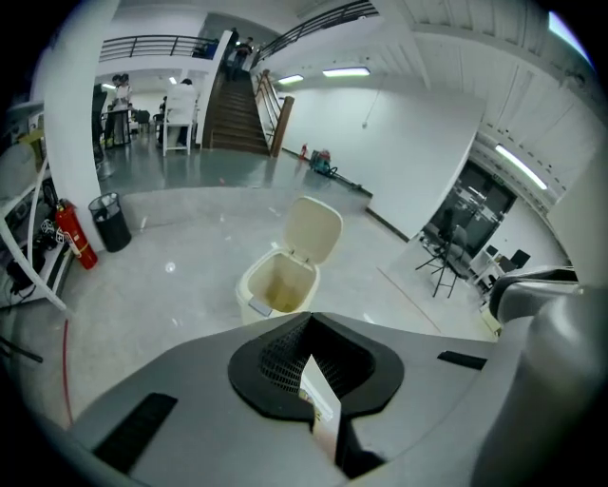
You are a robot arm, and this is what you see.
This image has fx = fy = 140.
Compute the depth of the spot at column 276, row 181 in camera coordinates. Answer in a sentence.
The image puts the spot at column 276, row 181 at a depth of 1.51 meters.
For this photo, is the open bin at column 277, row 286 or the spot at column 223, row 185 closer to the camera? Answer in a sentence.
In this photo, of the open bin at column 277, row 286 and the spot at column 223, row 185, the one closer to the camera is the open bin at column 277, row 286.
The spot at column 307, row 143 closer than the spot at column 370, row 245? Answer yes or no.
No.
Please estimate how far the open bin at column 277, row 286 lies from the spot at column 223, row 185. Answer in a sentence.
The estimated distance from the spot at column 223, row 185 to the open bin at column 277, row 286 is 0.95 meters.
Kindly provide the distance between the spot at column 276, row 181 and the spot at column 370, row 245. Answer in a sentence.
The 3D distance between the spot at column 276, row 181 and the spot at column 370, row 245 comes to 1.34 meters.
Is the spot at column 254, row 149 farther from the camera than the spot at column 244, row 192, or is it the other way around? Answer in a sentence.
Comparing the spot at column 254, row 149 with the spot at column 244, row 192, the object at greater depth is the spot at column 254, row 149.
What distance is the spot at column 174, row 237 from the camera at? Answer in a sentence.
In camera coordinates, the spot at column 174, row 237 has a depth of 0.82 meters.
